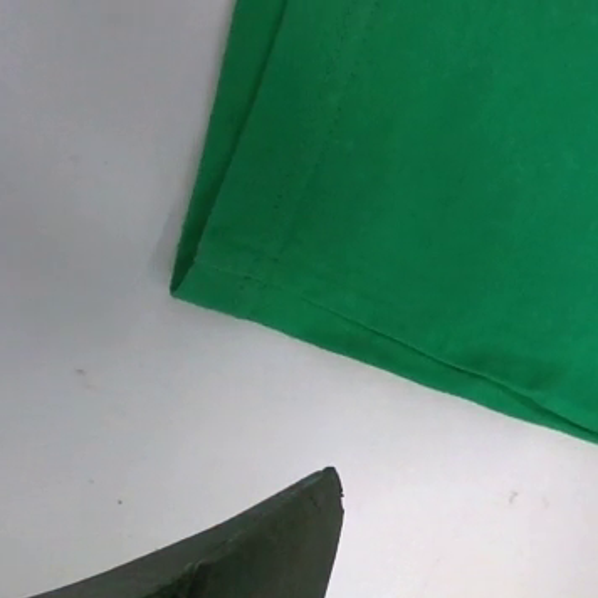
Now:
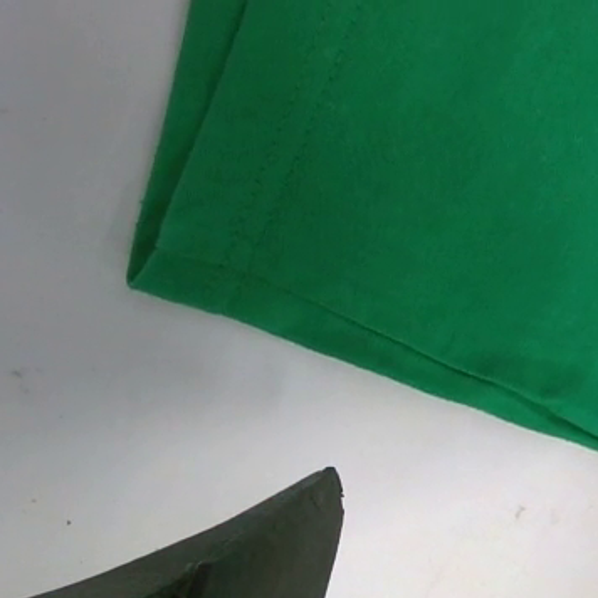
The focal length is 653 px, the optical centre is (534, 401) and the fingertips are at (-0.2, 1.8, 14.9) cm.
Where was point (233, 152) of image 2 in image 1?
[256, 183]
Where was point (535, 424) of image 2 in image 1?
[521, 413]
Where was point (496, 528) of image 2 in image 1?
[492, 511]
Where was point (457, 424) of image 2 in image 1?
[452, 413]
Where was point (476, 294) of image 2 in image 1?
[464, 299]
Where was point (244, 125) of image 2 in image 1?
[265, 160]
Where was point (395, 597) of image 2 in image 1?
[402, 575]
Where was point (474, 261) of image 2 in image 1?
[462, 270]
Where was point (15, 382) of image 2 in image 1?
[79, 378]
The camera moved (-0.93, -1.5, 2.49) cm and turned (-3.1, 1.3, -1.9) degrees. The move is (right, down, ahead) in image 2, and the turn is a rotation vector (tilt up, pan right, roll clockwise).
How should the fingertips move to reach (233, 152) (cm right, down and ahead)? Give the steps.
Same point in image 1: (256, 183)
Lens distortion: small
Without the rotation = (256, 183) rotated by (3.1, -1.3, 1.9) degrees = (241, 131)
Parallax in y = 131 − 152 = -21 px
Pixels from centre = 131 − 401 = -270 px
Depth = (focal length × move down − pixels from centre × move ahead) ÷ parallax = (653 × (-1.5) − (-270) × 2.49) ÷ (-21) = (-979.5 − (-672.3)) ÷ (-21) = -307.2 ÷ (-21) = 14.6 cm
Right of the camera = (x − centre x) × depth ÷ focal length = (233 − 534) × 14.6 ÷ 653 = -6.7 cm
Down from the camera = (y − centre y) × depth ÷ focal length = (152 − 401) × 14.6 ÷ 653 = -5.6 cm
Offset = (right, down, depth) − fingertips = (-6.7, -5.6, 14.6) − (-0.2, 1.8, 14.9) = (-6.5, -7.4, -0.3) cm
Between the fingers? no
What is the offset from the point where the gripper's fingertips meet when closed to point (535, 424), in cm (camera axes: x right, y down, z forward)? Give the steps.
Same point in image 1: (521, 413)
Lens distortion: small
Without the rotation = (521, 413) rotated by (3.1, -1.3, 1.9) degrees = (506, 377)
Parallax in y = 377 − 424 = -47 px
Pixels from centre = 377 − 401 = -24 px
Depth = (focal length × move down − pixels from centre × move ahead) ÷ parallax = (653 × (-1.5) − (-24) × 2.49) ÷ (-47) = (-979.5 − (-59.76)) ÷ (-47) = -919.74 ÷ (-47) = 19.6 cm
Right of the camera = (x − centre x) × depth ÷ focal length = (535 − 534) × 19.6 ÷ 653 = 0.0 cm
Down from the camera = (y − centre y) × depth ÷ focal length = (424 − 401) × 19.6 ÷ 653 = 0.7 cm
Offset = (right, down, depth) − fingertips = (0.0, 0.7, 19.6) − (-0.2, 1.8, 14.9) = (0.2, -1.1, 4.7) cm
Between the fingers? no
